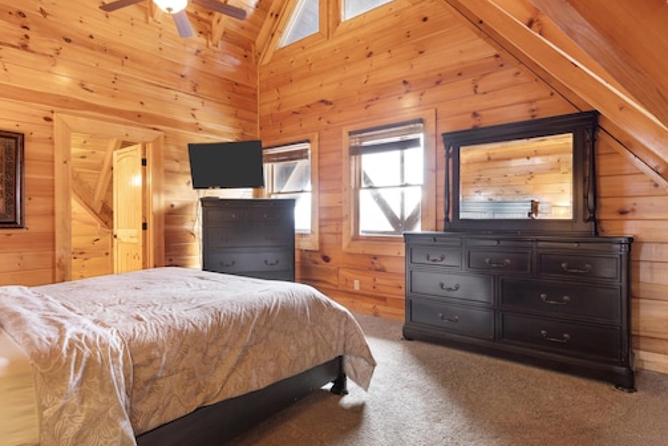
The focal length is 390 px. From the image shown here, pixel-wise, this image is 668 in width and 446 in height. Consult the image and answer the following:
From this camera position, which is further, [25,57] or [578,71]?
[25,57]

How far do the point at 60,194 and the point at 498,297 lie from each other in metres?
4.00

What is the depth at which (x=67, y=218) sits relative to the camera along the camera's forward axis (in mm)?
3692

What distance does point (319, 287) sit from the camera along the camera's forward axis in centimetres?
479

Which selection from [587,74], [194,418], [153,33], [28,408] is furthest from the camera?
[153,33]

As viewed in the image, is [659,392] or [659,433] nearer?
[659,433]

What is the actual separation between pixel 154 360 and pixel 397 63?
3.72 meters

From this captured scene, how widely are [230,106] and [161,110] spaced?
0.94 metres

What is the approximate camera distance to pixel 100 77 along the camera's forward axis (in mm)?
3976

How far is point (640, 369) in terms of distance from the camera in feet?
9.41

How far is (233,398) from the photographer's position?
1.74m

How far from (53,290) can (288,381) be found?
1470 millimetres

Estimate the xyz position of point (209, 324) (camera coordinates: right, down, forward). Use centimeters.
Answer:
(-54, 44, 167)

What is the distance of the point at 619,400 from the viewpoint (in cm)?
235

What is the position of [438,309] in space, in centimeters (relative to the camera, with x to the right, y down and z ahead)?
(87, 72, 327)

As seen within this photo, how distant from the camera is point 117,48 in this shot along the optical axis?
162 inches

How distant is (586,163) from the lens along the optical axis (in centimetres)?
297

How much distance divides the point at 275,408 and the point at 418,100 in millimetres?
3190

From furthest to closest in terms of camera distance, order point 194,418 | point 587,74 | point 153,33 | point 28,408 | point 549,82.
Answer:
point 153,33 > point 549,82 > point 587,74 > point 194,418 > point 28,408

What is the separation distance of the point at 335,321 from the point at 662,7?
1.86 metres

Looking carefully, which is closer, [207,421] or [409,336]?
[207,421]

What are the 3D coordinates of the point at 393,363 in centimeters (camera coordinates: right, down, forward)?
(44, 104, 292)

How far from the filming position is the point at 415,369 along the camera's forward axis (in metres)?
2.79
